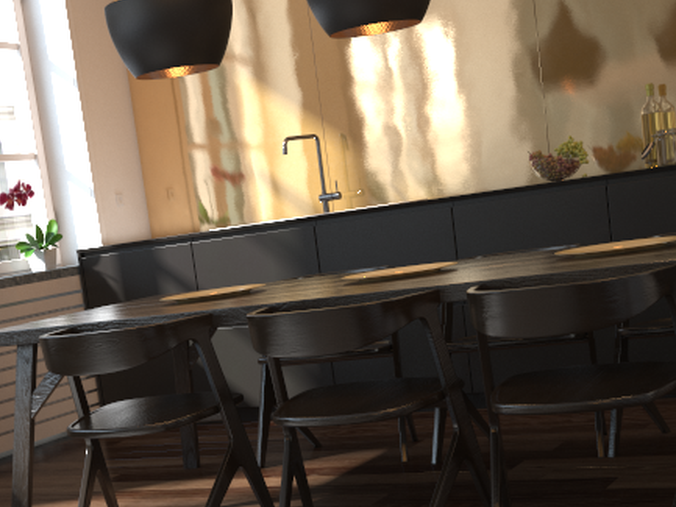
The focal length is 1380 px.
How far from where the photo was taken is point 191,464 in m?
5.25

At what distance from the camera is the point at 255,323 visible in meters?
3.56

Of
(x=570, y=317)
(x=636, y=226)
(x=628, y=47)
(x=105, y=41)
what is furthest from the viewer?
(x=105, y=41)

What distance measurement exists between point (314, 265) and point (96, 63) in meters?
1.74

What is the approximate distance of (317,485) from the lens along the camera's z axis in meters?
4.61

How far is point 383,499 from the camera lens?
4.27 m

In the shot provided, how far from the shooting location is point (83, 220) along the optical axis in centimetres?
685

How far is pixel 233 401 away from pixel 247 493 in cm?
78

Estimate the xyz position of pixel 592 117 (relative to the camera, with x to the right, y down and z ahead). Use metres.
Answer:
(1.09, -0.57, 6.23)

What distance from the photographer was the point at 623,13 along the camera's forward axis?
6.15 metres

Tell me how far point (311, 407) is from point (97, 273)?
10.1 feet

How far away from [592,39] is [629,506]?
2.89 meters

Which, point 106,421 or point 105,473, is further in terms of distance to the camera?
point 105,473

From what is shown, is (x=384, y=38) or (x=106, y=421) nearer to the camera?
(x=106, y=421)

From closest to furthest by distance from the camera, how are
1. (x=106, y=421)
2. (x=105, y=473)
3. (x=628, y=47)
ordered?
(x=106, y=421) < (x=105, y=473) < (x=628, y=47)

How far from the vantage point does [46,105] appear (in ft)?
22.6

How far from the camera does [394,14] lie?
4.11 metres

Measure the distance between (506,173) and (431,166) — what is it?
0.36m

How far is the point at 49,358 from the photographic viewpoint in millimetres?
3847

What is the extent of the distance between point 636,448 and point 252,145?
9.78ft

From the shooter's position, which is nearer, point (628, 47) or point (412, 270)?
point (412, 270)

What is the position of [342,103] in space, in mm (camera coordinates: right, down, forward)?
(15, -698, 6726)

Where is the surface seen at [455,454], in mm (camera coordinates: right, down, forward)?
(307, 525, 3619)
